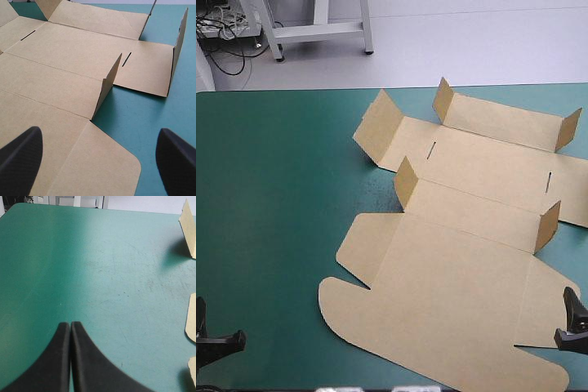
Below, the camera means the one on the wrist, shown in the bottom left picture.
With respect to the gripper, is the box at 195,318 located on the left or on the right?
I'm going with right.
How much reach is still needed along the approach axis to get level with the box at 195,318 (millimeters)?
Approximately 187 millimeters.
